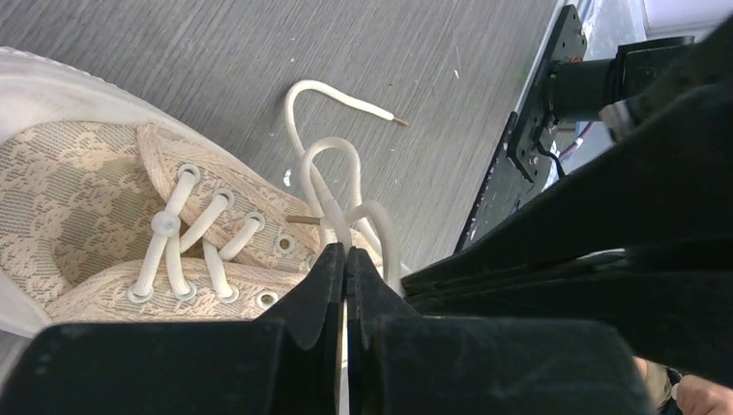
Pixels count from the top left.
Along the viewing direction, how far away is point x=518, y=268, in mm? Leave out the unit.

114

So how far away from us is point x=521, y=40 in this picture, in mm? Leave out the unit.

419

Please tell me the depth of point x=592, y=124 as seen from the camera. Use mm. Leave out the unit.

552

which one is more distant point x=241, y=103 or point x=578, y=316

point x=241, y=103

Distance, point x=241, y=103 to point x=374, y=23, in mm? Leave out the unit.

115

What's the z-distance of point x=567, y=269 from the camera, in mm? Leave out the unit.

103

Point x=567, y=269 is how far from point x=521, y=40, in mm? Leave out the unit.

380

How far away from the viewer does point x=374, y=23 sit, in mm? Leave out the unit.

278

